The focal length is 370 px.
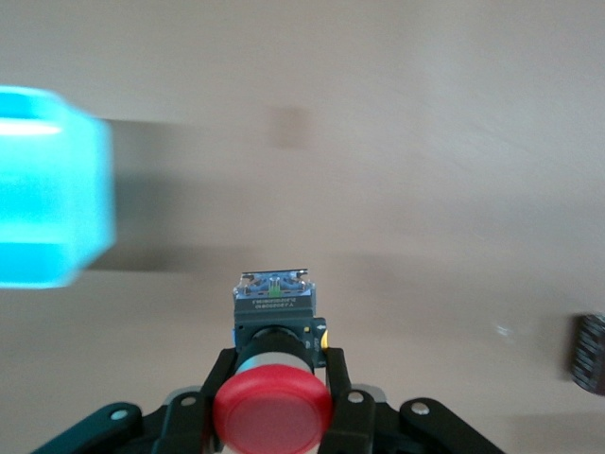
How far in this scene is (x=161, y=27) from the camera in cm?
25.1

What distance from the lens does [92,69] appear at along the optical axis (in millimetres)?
252

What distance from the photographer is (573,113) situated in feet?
0.926

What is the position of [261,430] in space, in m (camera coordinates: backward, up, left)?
(-0.111, -0.061, 0.013)

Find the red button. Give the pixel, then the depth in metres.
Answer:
(272,411), 0.109 metres

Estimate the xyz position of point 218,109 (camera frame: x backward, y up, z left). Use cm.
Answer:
(-26.3, 8.8, 6.2)

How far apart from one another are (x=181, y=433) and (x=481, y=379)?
30.3 cm

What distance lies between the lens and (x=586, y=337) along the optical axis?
12.30 inches

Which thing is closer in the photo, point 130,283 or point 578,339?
point 130,283

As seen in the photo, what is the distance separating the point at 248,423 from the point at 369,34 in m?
0.258

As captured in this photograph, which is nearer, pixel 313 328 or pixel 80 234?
pixel 313 328

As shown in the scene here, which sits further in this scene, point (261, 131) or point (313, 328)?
point (261, 131)

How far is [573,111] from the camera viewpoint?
11.09 inches

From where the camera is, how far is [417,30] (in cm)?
26.3

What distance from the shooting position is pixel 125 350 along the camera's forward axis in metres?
0.291

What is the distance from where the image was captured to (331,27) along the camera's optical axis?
25.9 cm

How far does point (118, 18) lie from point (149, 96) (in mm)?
53

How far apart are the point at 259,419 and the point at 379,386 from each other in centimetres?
23.0
